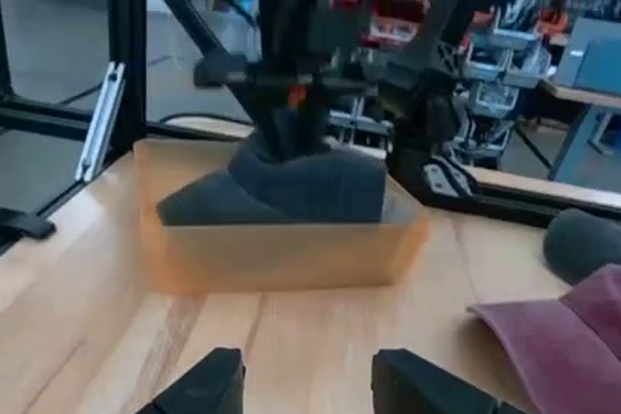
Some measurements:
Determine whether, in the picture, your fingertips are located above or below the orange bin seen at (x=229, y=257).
Below.
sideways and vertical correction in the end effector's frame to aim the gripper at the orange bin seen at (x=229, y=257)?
Left 0.036m, down 0.070m.
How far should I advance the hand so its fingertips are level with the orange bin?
0.278m.
